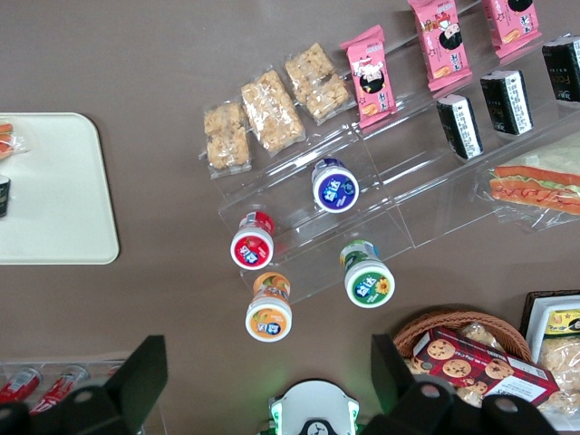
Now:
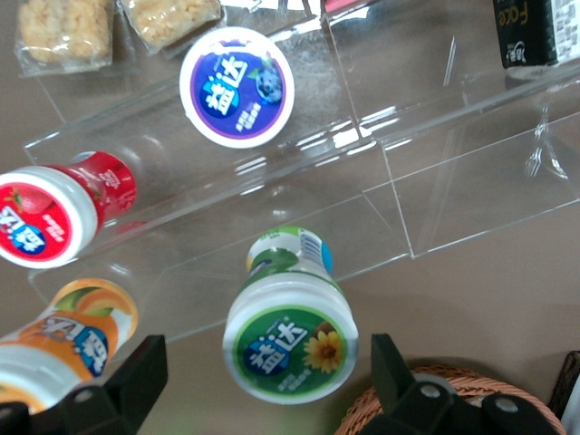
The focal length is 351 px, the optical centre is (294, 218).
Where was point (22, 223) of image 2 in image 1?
[249, 251]
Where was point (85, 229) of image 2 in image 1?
[273, 251]
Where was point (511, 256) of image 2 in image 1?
[481, 237]
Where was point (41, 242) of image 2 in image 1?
[256, 258]
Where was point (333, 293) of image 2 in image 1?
[383, 266]
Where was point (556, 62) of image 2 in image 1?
[468, 158]
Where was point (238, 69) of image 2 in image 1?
[336, 184]
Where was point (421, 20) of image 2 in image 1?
[410, 114]
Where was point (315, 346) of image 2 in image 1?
[379, 284]
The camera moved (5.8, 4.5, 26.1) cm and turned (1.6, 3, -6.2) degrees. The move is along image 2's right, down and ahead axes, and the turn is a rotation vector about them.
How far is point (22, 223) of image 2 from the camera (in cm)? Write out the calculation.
Match in image 1: (249, 251)
Lens distortion: small
Corrected for the turn = (249, 251) rotated by (-1.6, -3, 6.2) degrees = (226, 255)
Shift in x = 226 - 22 = 204 px
Pixels from centre = 226 - 294 = -68 px
Depth = (focal length × move right - pixels from centre × move ahead) / shift = (351 × 5.8 - (-68) × 26.1) / 204 = (2035.8 - (-1774.8)) / 204 = 3810.6 / 204 = 18.7 cm
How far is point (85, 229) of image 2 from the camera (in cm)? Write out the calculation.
Match in image 1: (273, 251)
Lens distortion: small
Corrected for the turn = (273, 251) rotated by (-1.6, -3, 6.2) degrees = (250, 258)
Shift in x = 250 - 85 = 165 px
Pixels from centre = 250 - 294 = -44 px
Depth = (focal length × move right - pixels from centre × move ahead) / shift = (351 × 5.8 - (-44) × 26.1) / 165 = (2035.8 - (-1148.4)) / 165 = 3184.2 / 165 = 19.3 cm
